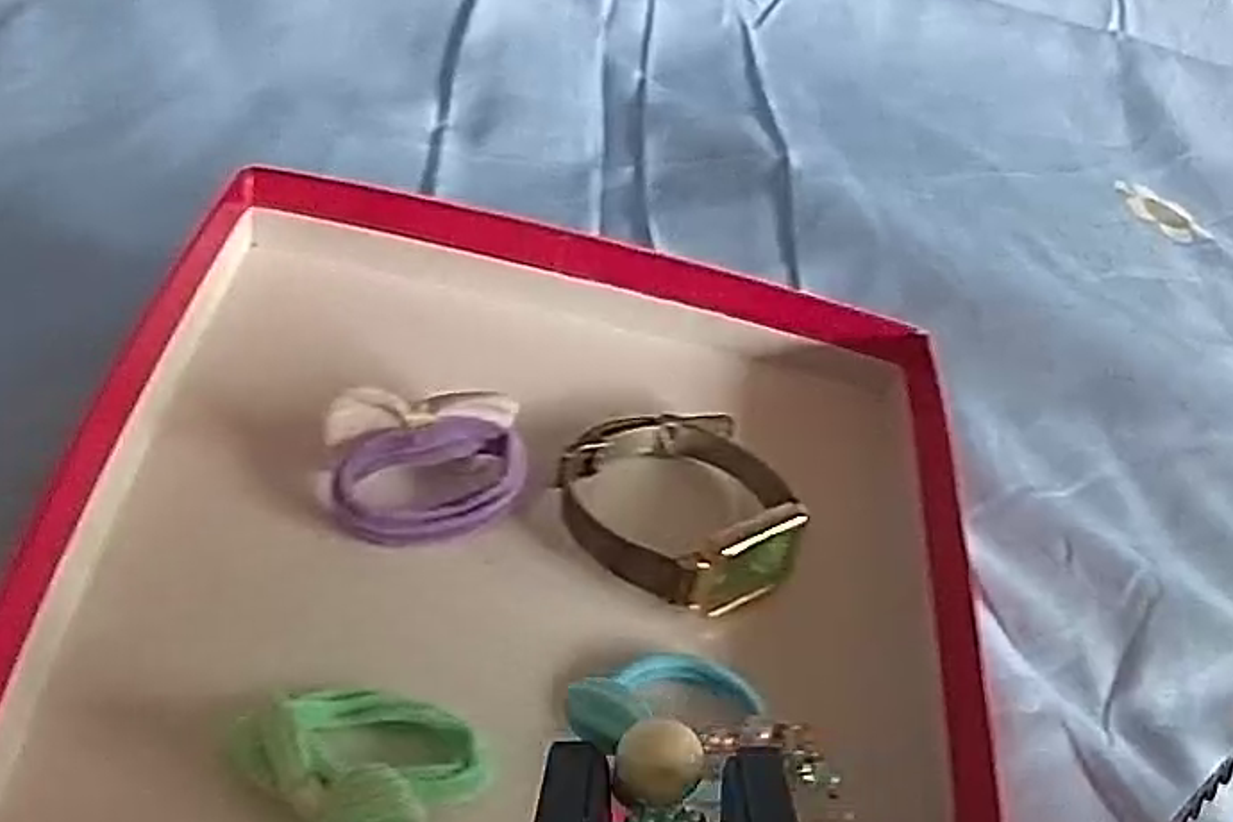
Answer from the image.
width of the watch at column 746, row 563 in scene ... 6.2 cm
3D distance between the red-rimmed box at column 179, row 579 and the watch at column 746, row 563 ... 13.3 cm
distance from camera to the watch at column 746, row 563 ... 26.3 cm
